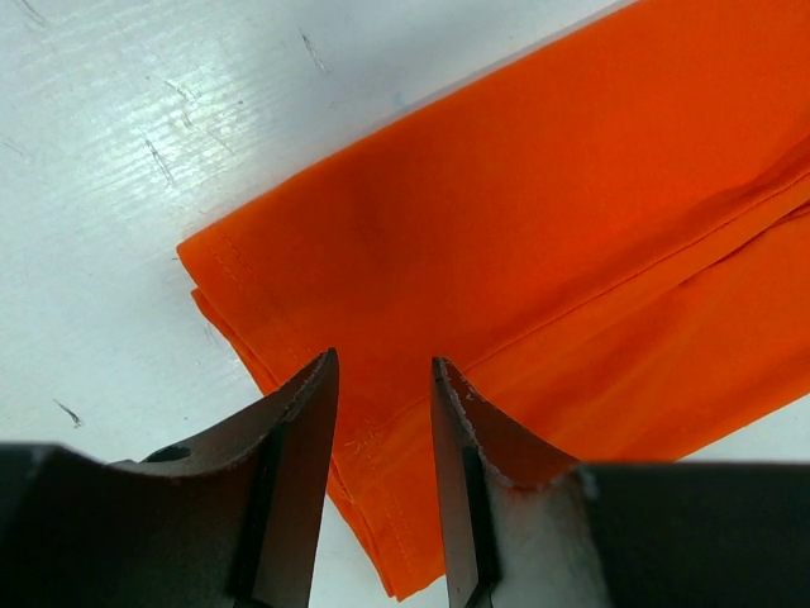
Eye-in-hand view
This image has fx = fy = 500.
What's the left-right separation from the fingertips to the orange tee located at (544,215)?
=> Around 6.1 centimetres to the right.
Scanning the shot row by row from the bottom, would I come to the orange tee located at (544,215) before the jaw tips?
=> No.
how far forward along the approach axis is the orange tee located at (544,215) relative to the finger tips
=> 7.2 centimetres forward.
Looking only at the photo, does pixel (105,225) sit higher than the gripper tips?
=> Yes.
